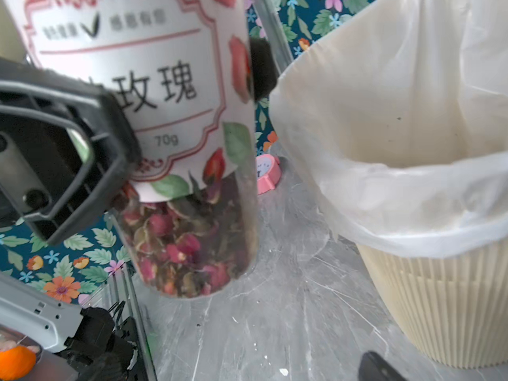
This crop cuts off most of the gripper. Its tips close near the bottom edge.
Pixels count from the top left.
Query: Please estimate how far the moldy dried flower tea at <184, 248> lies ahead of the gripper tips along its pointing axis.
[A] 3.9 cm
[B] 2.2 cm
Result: [B] 2.2 cm
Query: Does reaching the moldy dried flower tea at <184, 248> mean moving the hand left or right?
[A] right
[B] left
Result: [B] left
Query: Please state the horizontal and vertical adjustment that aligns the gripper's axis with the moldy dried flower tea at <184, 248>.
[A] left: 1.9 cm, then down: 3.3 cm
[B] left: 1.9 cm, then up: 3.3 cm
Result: [B] left: 1.9 cm, then up: 3.3 cm
